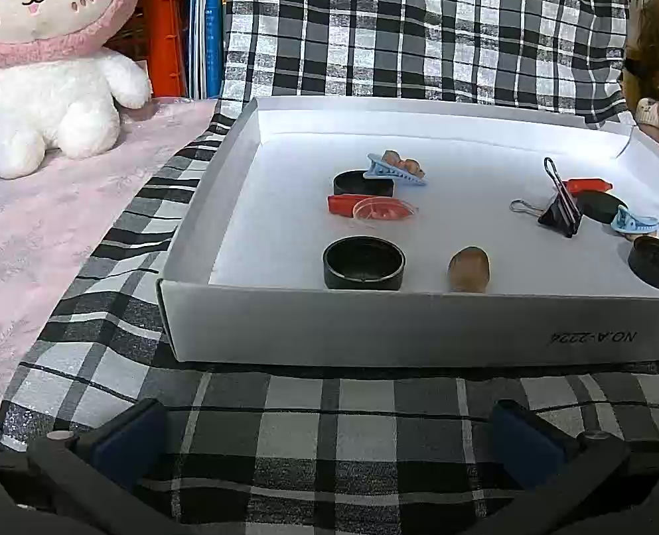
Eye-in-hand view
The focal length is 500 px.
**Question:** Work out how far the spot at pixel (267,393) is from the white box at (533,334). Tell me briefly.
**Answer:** 9.4 centimeters

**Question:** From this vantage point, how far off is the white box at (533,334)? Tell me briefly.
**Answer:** 16.0 centimeters.

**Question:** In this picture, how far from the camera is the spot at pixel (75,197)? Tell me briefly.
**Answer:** 28.9 centimeters from the camera.

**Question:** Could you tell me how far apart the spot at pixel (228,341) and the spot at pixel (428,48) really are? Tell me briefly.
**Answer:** I'd say 34.9 centimeters.

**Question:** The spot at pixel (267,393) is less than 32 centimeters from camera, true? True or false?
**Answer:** true

